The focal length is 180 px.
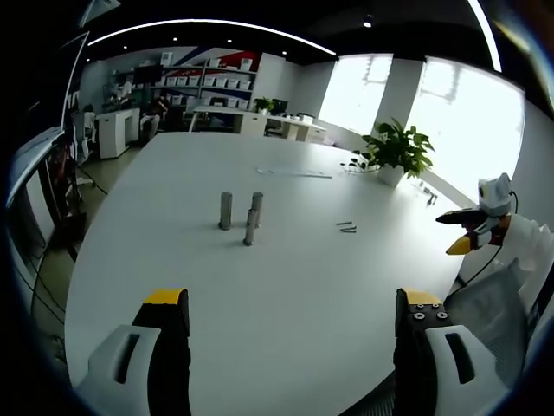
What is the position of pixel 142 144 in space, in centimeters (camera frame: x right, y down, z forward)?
(-317.0, -148.3, 283.5)

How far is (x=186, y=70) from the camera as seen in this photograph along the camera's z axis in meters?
3.27

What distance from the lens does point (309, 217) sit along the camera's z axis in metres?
0.41

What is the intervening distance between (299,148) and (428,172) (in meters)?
2.05

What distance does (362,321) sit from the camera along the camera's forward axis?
0.21 metres

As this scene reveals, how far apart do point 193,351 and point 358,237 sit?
0.38 metres

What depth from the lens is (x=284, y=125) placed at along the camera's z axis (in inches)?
159.68

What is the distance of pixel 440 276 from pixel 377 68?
3.78 m

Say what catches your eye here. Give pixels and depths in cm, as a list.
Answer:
- worktop (286, 261): 28.7 cm

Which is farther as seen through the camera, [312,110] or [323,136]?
[312,110]

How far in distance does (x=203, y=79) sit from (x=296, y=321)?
556.2cm

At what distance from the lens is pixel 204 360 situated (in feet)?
0.43

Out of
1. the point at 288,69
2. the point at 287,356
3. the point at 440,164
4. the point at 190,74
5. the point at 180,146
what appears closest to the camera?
the point at 287,356

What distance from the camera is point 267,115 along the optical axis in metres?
2.94

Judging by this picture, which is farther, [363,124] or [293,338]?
[363,124]

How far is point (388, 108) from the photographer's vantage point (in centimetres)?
230.6

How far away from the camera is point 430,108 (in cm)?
170.2

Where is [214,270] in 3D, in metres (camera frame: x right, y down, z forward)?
(-0.105, 0.082, 0.236)
